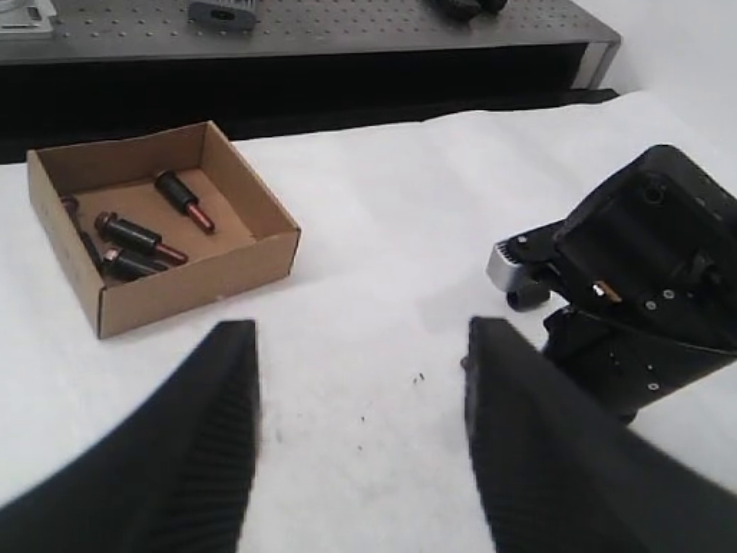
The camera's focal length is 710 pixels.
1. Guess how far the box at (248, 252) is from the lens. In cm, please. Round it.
49
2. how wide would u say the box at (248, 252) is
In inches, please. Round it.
6
